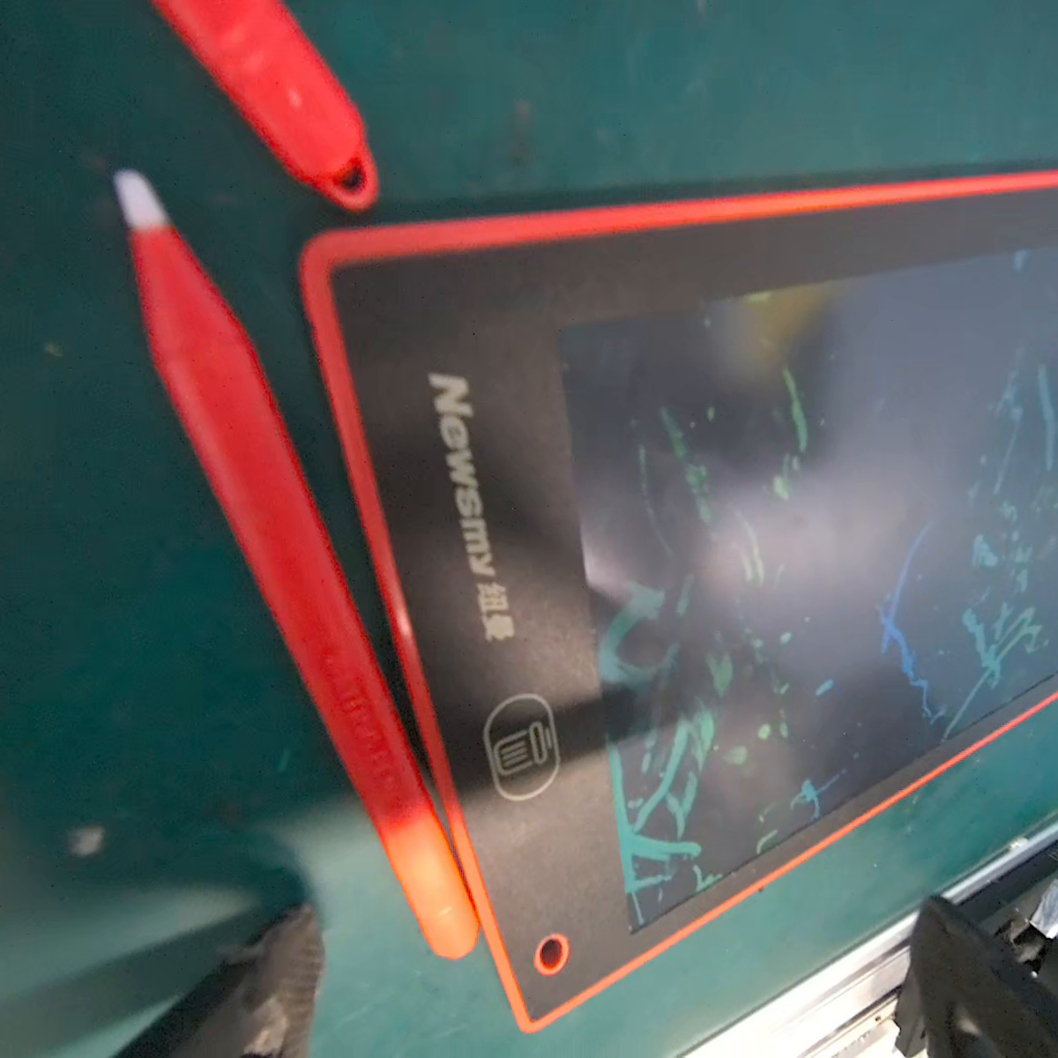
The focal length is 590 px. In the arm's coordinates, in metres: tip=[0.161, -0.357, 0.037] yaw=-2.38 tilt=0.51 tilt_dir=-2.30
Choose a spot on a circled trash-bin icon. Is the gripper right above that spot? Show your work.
Circled trash-bin icon: at (522, 748)
Going straight down, the gripper lands at: (563, 822)
Error right in the picture ≈ -0.007 m
Error up in the picture ≈ 0.019 m
Picture right, in the arm's axes = (cos(yaw), sin(yaw)) = (cos(-2.38), sin(-2.38)) = (-0.724, -0.690)
Picture up, in the arm's axes = (-sin(yaw), cos(yaw)) = (0.690, -0.724)
Move = error right × picture right + error up × picture up = -0.007 × (-0.724, -0.690) + 0.019 × (0.690, -0.724) = (0.018, -0.009) m
Goal = tip + move = (0.161, -0.357) + (0.018, -0.009) = (0.179, -0.366) m
Distance to move = √(0.018² + (-0.009)²) = 0.02012 m
Lined up (within 0.02 m)? 0.02012 ≥ 0.02, so no
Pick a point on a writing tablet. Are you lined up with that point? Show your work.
Writing tablet: at (788, 569)
Going straight down, the gripper lands at: (563, 822)
Error right in the picture ≈ 0.051 m
Error up in the picture ≈ 0.037 m
Picture right, in the arm's axes = (cos(yaw), sin(yaw)) = (cos(-2.38), sin(-2.38)) = (-0.724, -0.690)
Picture up, in the arm's axes = (-sin(yaw), cos(yaw)) = (0.690, -0.724)
Move = error right × picture right + error up × picture up = 0.051 × (-0.724, -0.690) + 0.037 × (0.690, -0.724) = (-0.011, -0.062) m
Goal = tip + move = (0.161, -0.357) + (-0.011, -0.062) = (0.150, -0.419) m
Distance to move = √((-0.011)² + (-0.062)²) = 0.063 m
Lined up (within 0.02 m)? 0.063 ≥ 0.02, so no
